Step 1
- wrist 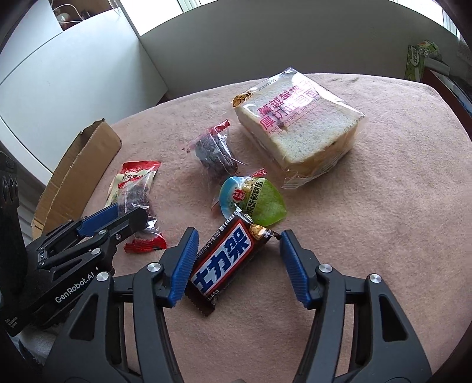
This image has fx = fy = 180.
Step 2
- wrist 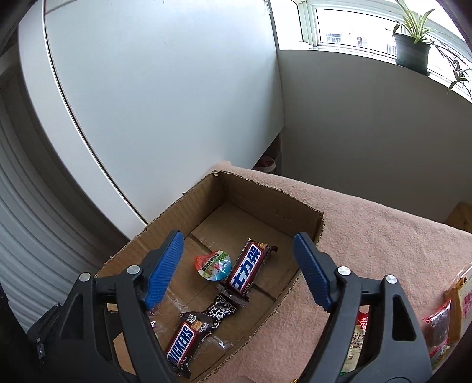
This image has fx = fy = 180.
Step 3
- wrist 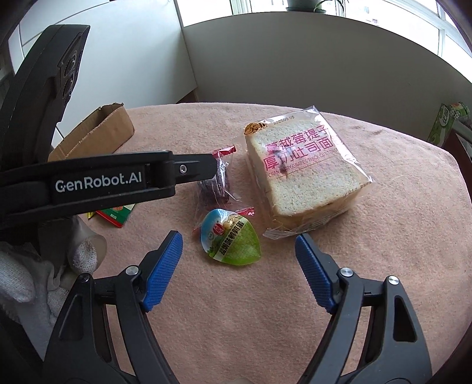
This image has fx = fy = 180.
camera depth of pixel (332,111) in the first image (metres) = 0.127
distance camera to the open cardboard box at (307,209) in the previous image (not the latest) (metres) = 0.184
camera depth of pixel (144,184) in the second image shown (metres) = 0.259
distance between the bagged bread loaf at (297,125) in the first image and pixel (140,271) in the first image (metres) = 0.144
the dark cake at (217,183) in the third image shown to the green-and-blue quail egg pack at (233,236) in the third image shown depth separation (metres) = 0.021
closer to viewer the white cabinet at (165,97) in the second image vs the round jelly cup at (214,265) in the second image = round jelly cup
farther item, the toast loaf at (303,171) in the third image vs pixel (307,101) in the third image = pixel (307,101) in the third image
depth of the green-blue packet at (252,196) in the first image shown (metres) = 0.131
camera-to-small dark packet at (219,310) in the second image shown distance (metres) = 0.165
